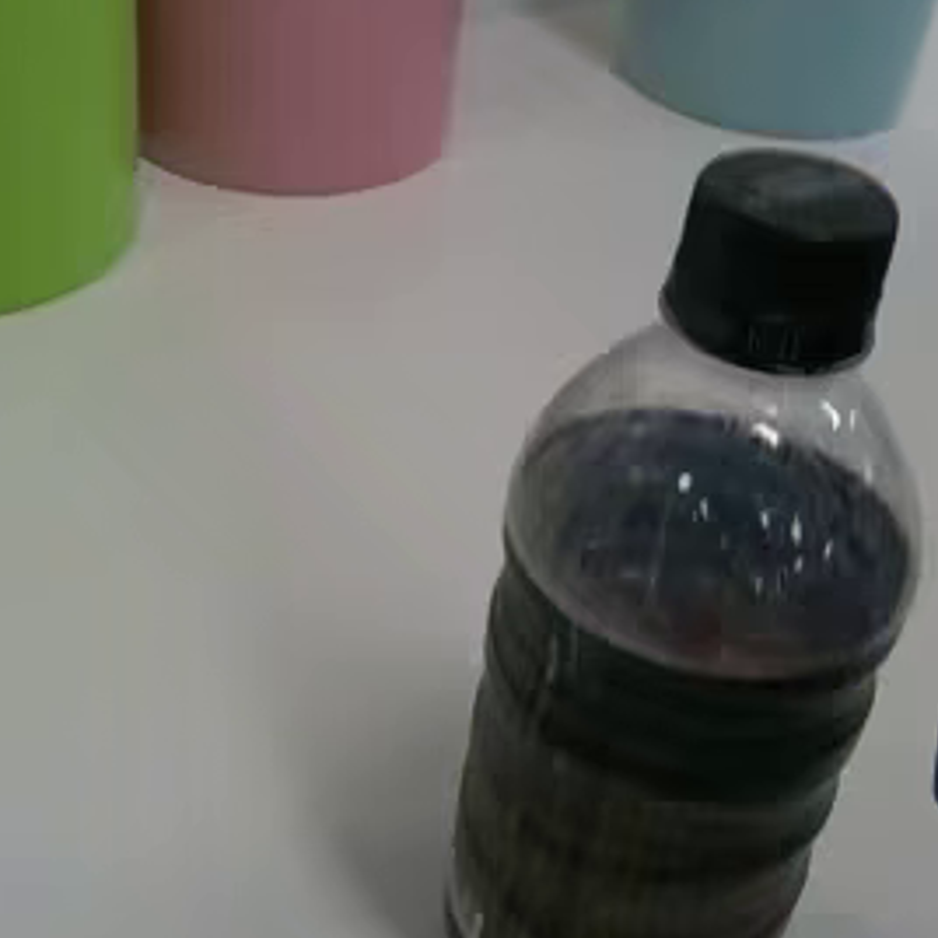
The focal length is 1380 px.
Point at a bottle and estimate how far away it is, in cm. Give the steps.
Position in the image: (687, 670)
Edge pixels: (495, 583), (889, 649)
Size in pixels = √((889 - 495)² + (649 - 583)²) = 399 px
Real size ≈ 6.4 cm
Distance from the camera = focal length · real size / size in pixels = 1380 · 6.4 / 399 = 22.1 cm
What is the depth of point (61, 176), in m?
0.470
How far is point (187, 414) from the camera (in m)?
0.440
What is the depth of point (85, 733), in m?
0.328
